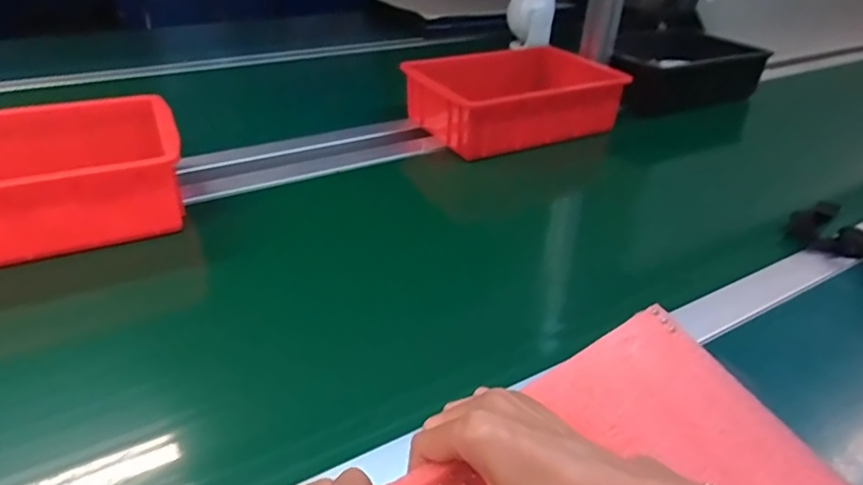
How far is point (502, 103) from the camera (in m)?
0.822
